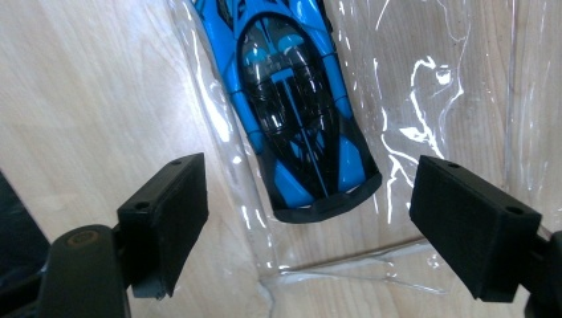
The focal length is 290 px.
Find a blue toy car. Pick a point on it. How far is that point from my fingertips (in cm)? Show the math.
Where the fingertips would meet: at (303, 175), depth ≈ 11.2 cm
Blue toy car: at (276, 57), depth ≈ 15.3 cm
Ahead = object depth − fingertip depth = 15.3 − 11.2 = 4.1 cm
Right of the fingertips ≈ -1.1 cm
Down from the fingertips ≈ -6.0 cm
Total distance = √(ahead² + right² + down²) = √(4.1² + (-1.1)² + (-6.0)²) = 7.3 cm
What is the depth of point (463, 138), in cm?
20.0
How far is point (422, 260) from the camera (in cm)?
23.5
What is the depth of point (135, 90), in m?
0.180
